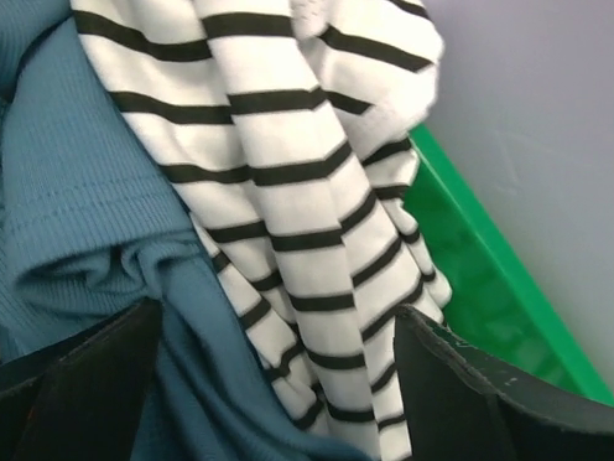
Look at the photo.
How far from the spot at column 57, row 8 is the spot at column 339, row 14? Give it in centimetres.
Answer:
7.7
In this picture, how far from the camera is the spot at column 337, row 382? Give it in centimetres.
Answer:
13.9
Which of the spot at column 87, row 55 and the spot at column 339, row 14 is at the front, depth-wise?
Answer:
spot at column 87, row 55
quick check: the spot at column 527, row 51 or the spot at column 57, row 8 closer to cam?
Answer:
spot at column 57, row 8
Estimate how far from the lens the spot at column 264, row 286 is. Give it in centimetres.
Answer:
14.1
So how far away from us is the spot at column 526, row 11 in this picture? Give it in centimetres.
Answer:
13.9
